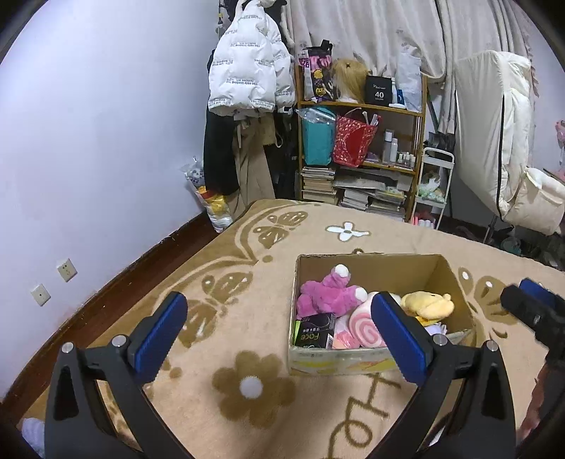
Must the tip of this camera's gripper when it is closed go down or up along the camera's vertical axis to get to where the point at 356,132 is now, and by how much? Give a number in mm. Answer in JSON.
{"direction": "up", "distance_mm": 517}

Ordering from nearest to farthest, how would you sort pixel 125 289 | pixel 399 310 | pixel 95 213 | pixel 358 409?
pixel 399 310 < pixel 358 409 < pixel 95 213 < pixel 125 289

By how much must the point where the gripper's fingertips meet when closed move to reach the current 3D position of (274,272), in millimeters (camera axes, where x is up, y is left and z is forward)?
(-50, 10, 308)

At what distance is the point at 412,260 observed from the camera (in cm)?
29.1

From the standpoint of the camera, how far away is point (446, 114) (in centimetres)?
84.1

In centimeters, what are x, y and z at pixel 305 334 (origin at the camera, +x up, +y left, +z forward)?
(-13.2, -3.4, 25.4)

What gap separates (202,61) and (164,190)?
2.802 ft

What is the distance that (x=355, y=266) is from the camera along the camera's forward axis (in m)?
0.309

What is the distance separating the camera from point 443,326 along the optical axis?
0.228 m

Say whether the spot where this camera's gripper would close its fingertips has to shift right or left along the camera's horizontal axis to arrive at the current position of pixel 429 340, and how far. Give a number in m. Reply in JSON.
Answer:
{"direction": "right", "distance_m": 0.059}

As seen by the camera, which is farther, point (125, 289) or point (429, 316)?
point (125, 289)

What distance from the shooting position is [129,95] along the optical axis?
0.714 metres

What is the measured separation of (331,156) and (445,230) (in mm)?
929

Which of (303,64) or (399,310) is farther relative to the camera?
(303,64)

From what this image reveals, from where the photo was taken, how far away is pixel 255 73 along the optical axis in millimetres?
753

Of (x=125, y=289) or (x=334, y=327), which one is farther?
(x=125, y=289)

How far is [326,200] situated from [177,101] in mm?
1057

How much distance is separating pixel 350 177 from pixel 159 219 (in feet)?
3.713

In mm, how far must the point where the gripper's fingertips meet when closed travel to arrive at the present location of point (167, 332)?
72

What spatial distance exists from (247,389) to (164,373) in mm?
132

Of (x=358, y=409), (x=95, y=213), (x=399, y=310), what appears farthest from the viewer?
(x=95, y=213)

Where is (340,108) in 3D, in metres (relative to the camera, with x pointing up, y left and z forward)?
(0.656, -0.330, 1.010)

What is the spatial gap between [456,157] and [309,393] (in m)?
1.264

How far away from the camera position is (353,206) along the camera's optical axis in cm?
124.2

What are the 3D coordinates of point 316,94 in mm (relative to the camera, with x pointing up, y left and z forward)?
(720, -198, 986)

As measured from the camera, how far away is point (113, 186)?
2.651 ft

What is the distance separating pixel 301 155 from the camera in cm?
118.3
